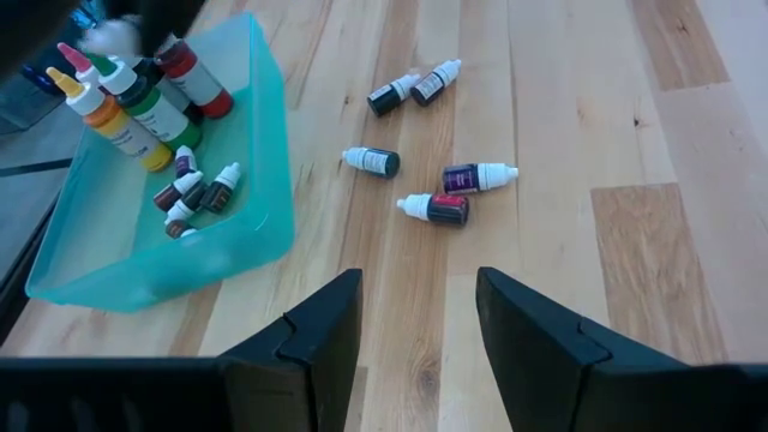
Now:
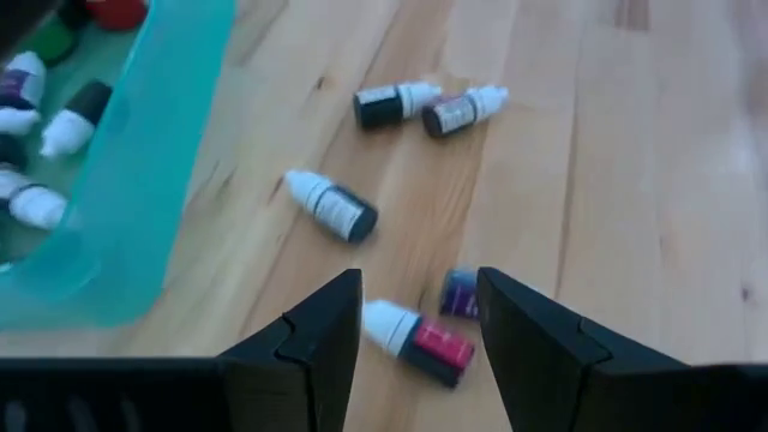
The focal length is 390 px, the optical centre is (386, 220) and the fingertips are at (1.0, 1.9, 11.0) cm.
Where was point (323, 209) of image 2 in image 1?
[367, 163]
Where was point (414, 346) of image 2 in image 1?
[433, 208]
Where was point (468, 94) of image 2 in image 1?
[434, 70]
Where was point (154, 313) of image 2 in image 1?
[293, 251]
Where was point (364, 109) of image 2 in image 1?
[375, 104]
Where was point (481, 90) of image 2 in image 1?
[442, 65]
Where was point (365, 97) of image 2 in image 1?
[374, 96]
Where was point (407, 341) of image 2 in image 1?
[428, 207]
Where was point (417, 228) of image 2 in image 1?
[424, 158]
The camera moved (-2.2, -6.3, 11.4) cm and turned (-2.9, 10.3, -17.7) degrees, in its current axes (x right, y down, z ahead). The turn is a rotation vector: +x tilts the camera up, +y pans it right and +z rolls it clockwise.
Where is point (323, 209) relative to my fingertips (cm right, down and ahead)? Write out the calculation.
Match in image 1: (367, 163)
Lens distortion: small
Corrected for the turn = (367, 163) rotated by (2.9, -10.3, 17.7) degrees = (318, 127)
Parallax in y = 127 - 209 = -82 px
Pixels from centre = 127 - 220 = -93 px
Depth = (focal length * move down - pixels from centre * move ahead) / parallax = (390 * (-6.3) - (-93) * 11.4) / (-82) = (-2457 - (-1060.2)) / (-82) = -1396.8 / (-82) = 17.0 cm
Right of the camera = (x - centre x) * depth / focal length = (323 - 386) * 17.0 / 390 = -2.7 cm
Down from the camera = (y - centre y) * depth / focal length = (209 - 220) * 17.0 / 390 = -0.5 cm
Offset = (right, down, depth) - fingertips = (-2.7, -0.5, 17.0) - (1.0, 1.9, 11.0) = (-3.7, -2.4, 6.0) cm
Would the fingertips close on that exact spot? no
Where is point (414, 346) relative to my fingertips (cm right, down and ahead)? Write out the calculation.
Match in image 1: (433, 208)
Lens distortion: small
Corrected for the turn = (433, 208) rotated by (2.9, -10.3, 17.7) degrees = (368, 193)
Parallax in y = 193 - 346 = -153 px
Pixels from centre = 193 - 220 = -27 px
Depth = (focal length * move down - pixels from centre * move ahead) / parallax = (390 * (-6.3) - (-27) * 11.4) / (-153) = (-2457 - (-307.8)) / (-153) = -2149.2 / (-153) = 14.0 cm
Right of the camera = (x - centre x) * depth / focal length = (414 - 386) * 14.0 / 390 = 1.0 cm
Down from the camera = (y - centre y) * depth / focal length = (346 - 220) * 14.0 / 390 = 4.5 cm
Offset = (right, down, depth) - fingertips = (1.0, 4.5, 14.0) - (1.0, 1.9, 11.0) = (0.0, 2.6, 3.0) cm
Would the fingertips close on that exact spot? no
